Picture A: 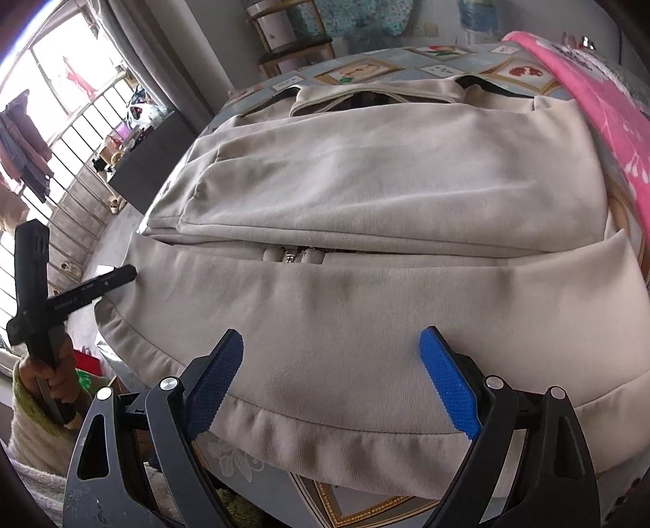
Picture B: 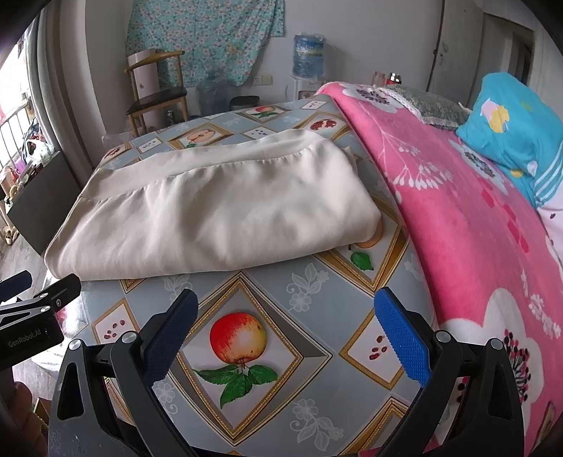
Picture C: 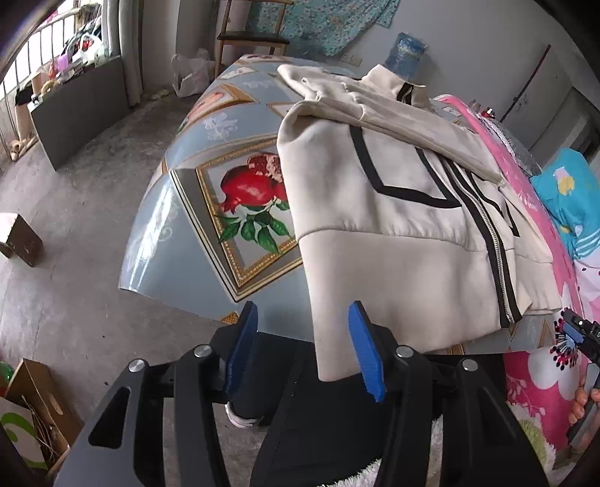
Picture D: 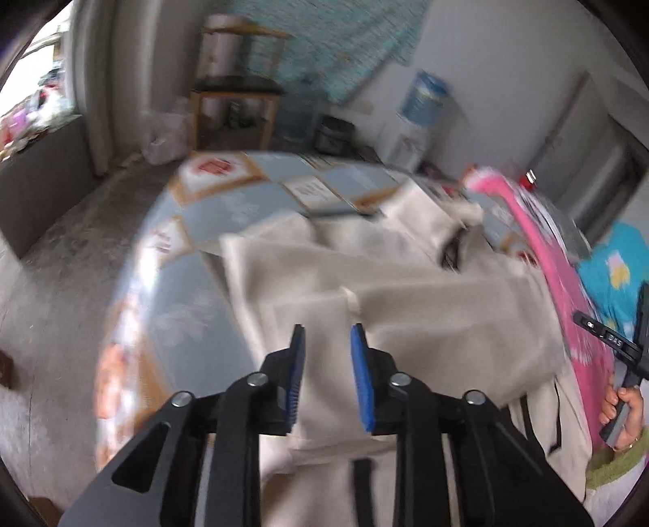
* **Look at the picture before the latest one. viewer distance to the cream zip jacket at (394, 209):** 7 inches
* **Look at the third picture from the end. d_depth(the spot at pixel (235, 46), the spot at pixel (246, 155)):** 39 inches
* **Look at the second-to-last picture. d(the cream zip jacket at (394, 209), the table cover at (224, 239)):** 5 inches
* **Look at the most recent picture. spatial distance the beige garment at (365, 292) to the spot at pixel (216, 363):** 5 inches
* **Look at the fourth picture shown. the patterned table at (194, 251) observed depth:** 8 inches
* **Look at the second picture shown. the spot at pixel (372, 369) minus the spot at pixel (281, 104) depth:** -16 inches
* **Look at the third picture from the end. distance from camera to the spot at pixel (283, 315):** 7 inches
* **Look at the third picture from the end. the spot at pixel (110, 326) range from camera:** 6 inches
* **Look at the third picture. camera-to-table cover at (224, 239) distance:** 6 inches
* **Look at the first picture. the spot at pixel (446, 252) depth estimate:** 5 inches
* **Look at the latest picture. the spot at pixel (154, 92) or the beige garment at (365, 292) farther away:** the spot at pixel (154, 92)
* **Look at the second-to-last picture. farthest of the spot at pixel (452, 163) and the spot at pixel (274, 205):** the spot at pixel (452, 163)
